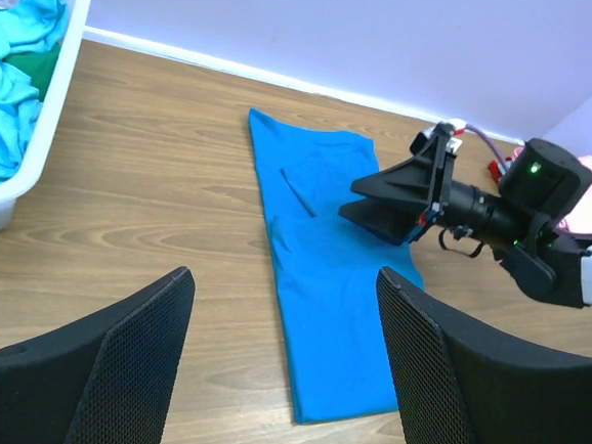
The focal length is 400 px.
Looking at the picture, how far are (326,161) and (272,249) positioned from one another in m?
0.186

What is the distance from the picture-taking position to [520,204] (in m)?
0.411

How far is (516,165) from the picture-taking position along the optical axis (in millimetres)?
406

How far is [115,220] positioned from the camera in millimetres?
412

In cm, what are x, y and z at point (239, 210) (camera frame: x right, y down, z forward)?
(-6.8, -1.4, 48.1)

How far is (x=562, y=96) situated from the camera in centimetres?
81.9

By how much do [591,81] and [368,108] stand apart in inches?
18.66

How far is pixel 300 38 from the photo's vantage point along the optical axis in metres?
0.625

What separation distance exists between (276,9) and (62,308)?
482 millimetres

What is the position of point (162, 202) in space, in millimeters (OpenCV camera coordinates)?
(-148, -22, 446)

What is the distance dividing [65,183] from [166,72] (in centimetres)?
23.8

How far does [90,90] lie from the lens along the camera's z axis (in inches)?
19.48

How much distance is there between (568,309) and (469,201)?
35.0 cm

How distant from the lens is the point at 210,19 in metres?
0.580

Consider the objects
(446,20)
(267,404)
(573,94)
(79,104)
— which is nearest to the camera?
(267,404)

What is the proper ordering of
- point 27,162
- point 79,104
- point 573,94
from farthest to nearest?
point 573,94, point 79,104, point 27,162

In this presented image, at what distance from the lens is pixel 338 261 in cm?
48.5

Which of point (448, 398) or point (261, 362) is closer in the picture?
point (448, 398)

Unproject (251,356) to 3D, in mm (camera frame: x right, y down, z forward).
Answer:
(-43, 131, 387)

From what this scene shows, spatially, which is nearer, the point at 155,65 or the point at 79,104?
the point at 79,104

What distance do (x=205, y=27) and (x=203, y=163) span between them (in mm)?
232

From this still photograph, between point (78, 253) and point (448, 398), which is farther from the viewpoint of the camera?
point (78, 253)

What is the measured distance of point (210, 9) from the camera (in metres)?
0.568
